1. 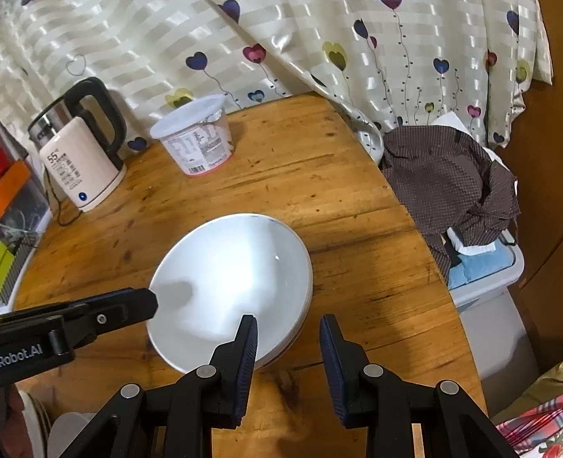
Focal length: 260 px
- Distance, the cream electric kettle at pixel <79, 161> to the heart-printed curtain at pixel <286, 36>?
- 44.1 cm.
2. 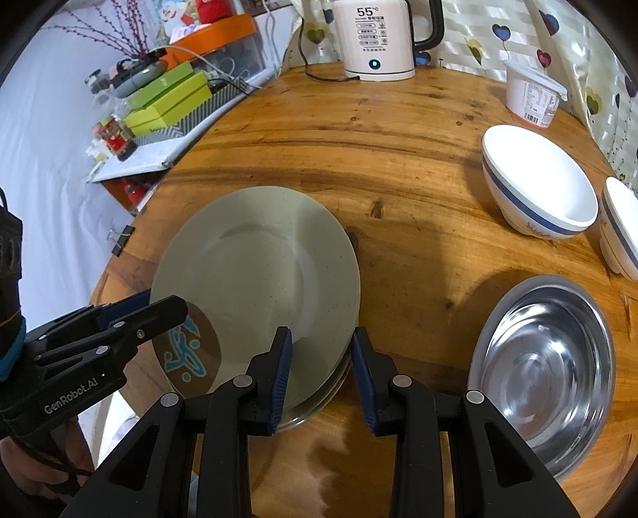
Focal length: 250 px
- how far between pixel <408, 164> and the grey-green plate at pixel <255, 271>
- 17.8 cm.
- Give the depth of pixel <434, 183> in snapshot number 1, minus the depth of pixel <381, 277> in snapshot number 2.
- 31.4 cm.
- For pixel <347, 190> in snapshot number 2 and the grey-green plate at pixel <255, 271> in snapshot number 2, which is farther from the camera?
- Pixel <347, 190> in snapshot number 2.
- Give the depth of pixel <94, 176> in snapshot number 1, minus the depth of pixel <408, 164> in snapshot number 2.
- 18.2 cm.
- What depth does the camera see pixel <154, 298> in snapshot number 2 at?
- 15.0 cm.
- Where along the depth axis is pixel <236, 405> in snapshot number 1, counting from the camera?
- 6.3 cm.
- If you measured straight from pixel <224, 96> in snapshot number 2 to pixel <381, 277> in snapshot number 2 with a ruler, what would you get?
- 55.5 cm.
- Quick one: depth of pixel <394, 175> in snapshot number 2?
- 21.1 cm.
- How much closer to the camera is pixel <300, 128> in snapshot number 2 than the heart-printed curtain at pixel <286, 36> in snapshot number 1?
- 7.5 cm.
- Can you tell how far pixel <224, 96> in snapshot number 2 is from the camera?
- 43.3 cm.
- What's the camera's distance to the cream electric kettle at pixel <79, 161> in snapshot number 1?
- 36.1 cm.
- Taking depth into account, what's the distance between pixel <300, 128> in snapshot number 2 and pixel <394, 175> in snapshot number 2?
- 15.9 cm.
